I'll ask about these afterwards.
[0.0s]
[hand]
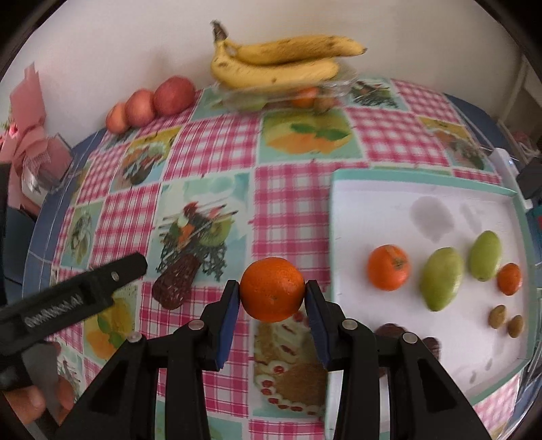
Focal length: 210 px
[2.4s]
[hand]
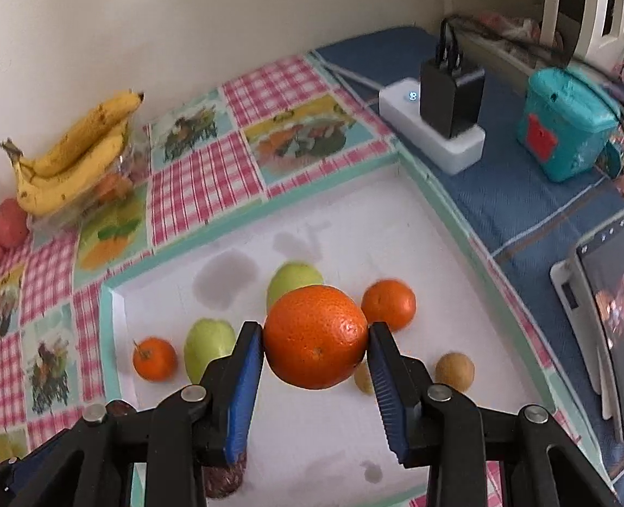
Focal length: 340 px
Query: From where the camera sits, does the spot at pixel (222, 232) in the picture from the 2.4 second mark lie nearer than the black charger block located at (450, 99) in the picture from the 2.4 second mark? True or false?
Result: False.
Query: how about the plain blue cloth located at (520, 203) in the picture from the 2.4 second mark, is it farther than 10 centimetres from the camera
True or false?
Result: True.
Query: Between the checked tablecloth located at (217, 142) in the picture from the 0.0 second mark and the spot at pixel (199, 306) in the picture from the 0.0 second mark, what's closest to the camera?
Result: The spot at pixel (199, 306) in the picture from the 0.0 second mark.
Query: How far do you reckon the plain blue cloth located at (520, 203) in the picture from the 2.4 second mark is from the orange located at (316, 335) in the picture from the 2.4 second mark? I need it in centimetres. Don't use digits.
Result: Twenty-three centimetres.
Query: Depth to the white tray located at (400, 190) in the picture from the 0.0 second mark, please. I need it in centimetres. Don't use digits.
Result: Seventeen centimetres.
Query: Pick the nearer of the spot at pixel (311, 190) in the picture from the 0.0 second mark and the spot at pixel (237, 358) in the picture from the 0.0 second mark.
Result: The spot at pixel (237, 358) in the picture from the 0.0 second mark.
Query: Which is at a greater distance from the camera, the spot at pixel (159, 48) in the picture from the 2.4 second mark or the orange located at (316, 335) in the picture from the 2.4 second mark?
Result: The spot at pixel (159, 48) in the picture from the 2.4 second mark.
